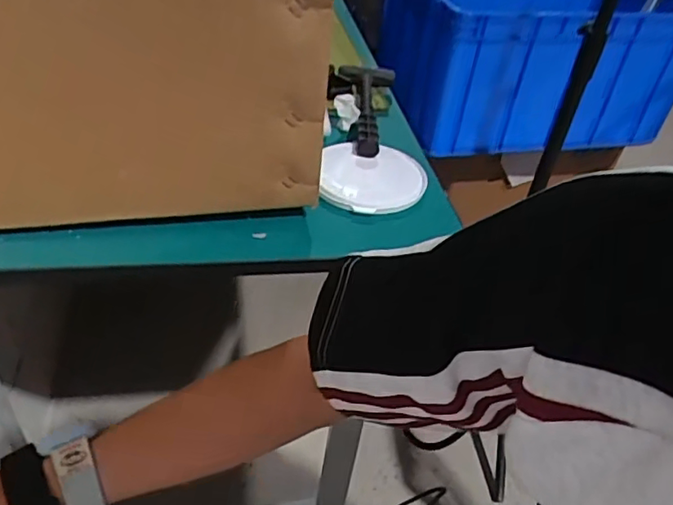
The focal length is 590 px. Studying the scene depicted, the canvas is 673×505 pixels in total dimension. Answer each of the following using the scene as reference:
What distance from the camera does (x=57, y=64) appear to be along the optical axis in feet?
1.433

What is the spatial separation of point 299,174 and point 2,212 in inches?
10.27

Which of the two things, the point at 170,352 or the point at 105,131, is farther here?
the point at 170,352

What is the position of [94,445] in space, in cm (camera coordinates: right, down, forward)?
(-15.5, 12.3, 37.5)

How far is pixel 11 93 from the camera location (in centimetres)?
45.6

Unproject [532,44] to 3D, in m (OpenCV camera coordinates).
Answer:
(0.409, -0.435, 1.228)

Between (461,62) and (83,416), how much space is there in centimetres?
106.9

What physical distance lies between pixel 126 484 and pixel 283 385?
0.119 m

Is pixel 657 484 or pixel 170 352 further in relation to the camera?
pixel 170 352

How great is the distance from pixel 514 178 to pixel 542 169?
495mm

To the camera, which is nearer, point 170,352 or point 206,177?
point 206,177

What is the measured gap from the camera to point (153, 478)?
39.0 cm

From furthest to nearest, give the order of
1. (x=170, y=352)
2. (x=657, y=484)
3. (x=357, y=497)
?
1. (x=170, y=352)
2. (x=357, y=497)
3. (x=657, y=484)

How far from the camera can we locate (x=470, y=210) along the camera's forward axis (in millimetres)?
1589

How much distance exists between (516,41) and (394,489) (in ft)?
3.101

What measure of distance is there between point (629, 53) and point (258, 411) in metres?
1.163

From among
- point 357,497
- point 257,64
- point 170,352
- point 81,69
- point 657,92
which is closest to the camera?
point 81,69

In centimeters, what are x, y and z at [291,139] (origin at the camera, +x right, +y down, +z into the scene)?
(-3.9, -9.9, 51.5)

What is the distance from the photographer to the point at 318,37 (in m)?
0.517

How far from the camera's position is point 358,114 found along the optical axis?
0.747m

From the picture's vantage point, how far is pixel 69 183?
512mm

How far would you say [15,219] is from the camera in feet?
1.698

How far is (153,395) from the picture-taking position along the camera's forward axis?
1.369 m
